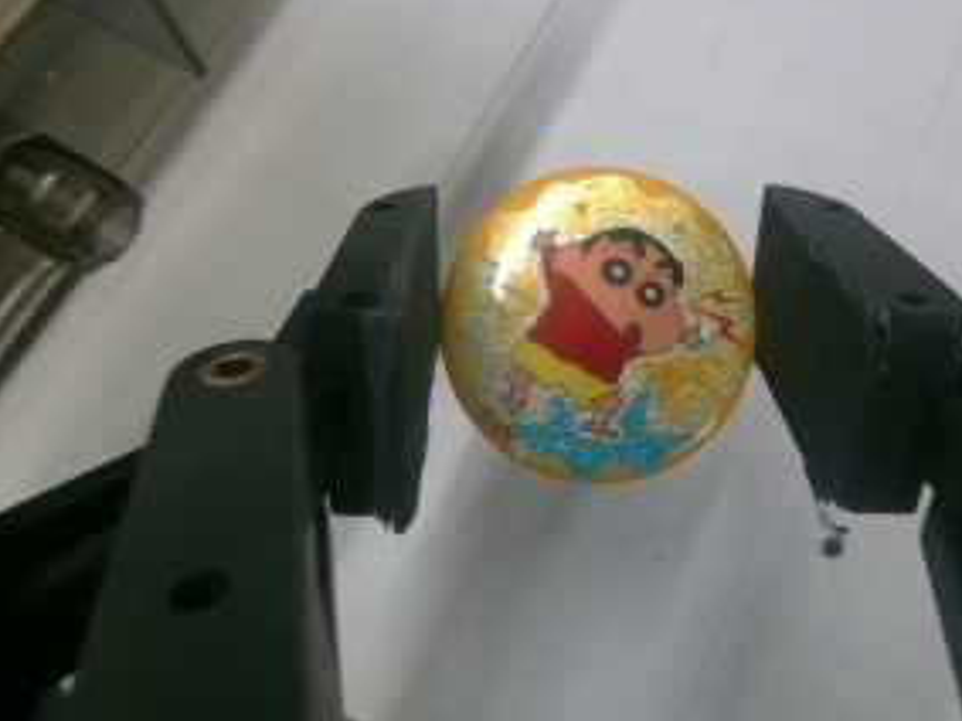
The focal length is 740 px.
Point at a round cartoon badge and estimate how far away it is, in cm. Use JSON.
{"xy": [596, 341], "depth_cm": 9.3}
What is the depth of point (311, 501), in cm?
6.3
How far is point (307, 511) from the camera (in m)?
0.060
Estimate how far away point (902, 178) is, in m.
0.168
